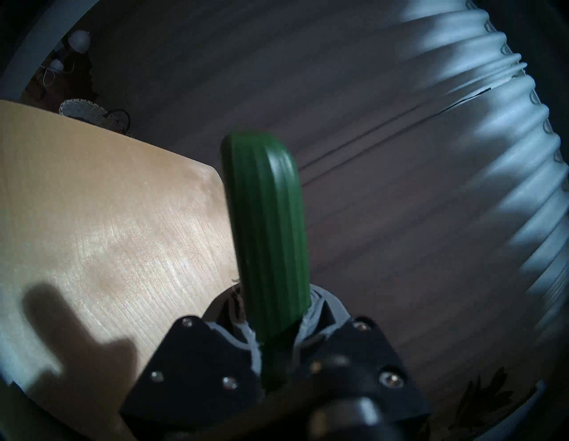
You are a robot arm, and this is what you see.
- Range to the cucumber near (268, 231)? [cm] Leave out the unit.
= 7.4
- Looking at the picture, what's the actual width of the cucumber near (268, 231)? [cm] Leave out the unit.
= 2.7
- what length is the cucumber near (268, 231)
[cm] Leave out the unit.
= 7.7
